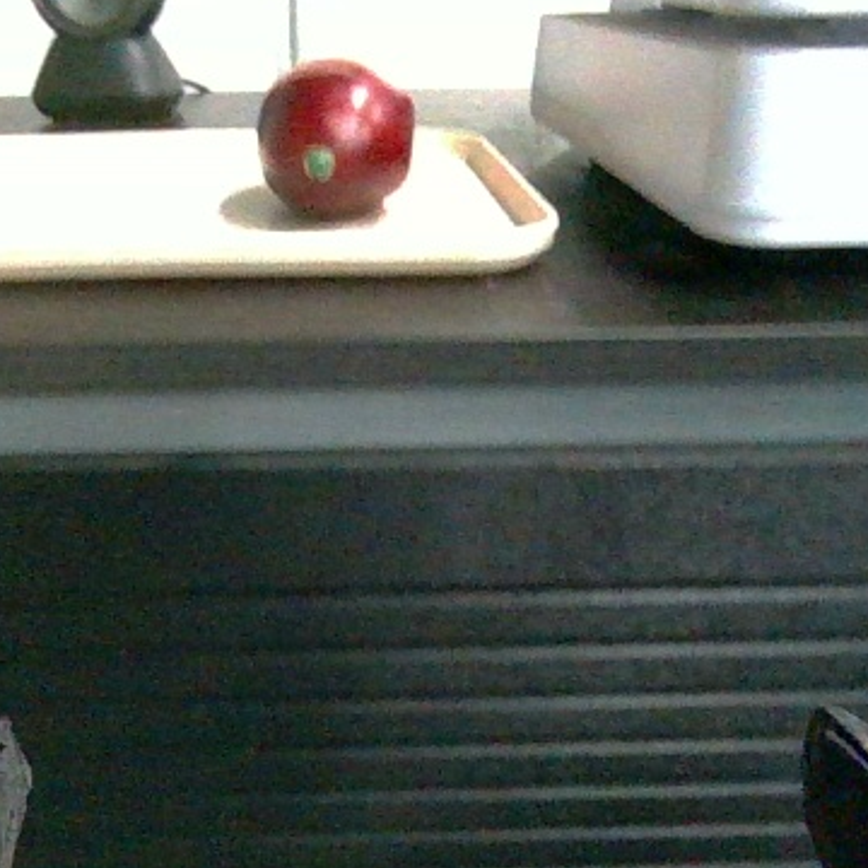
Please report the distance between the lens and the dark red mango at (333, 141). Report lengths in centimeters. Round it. The z-distance from the camera to the dark red mango at (333, 141) is 35 centimeters.
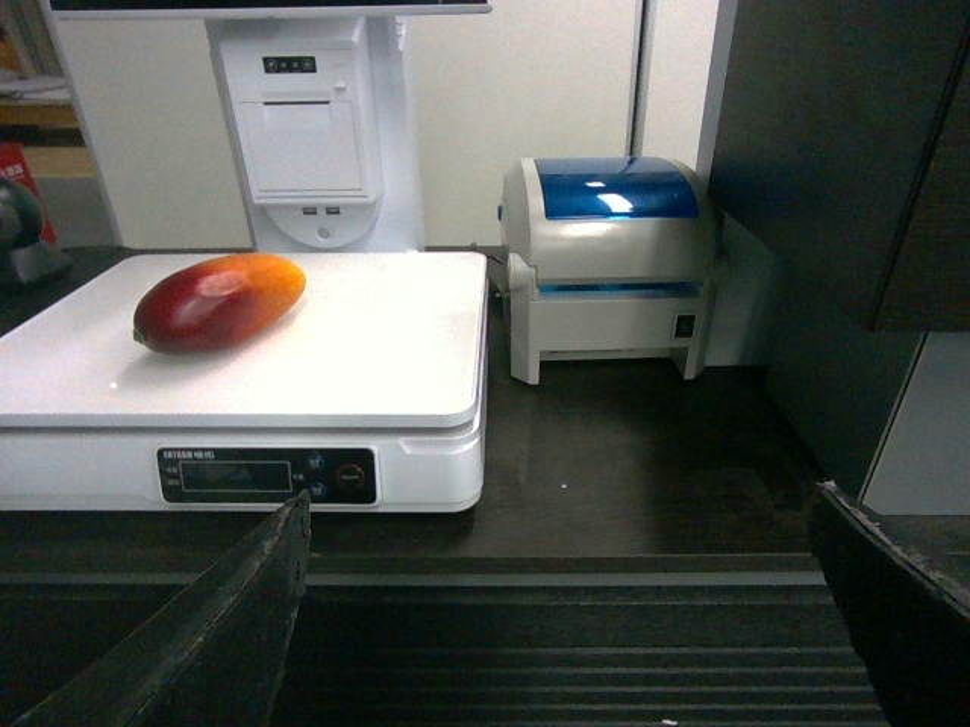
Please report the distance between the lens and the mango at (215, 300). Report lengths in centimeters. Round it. The z-distance from the camera to the mango at (215, 300) is 39 centimeters.
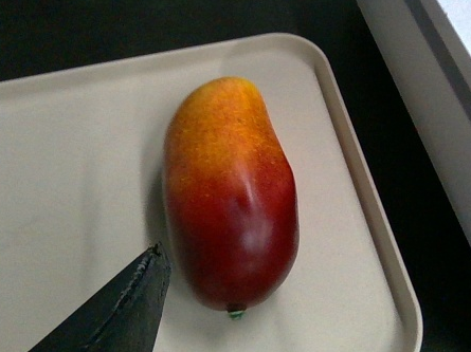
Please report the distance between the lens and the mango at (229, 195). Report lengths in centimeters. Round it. The z-distance from the camera to the mango at (229, 195) is 18 centimeters.
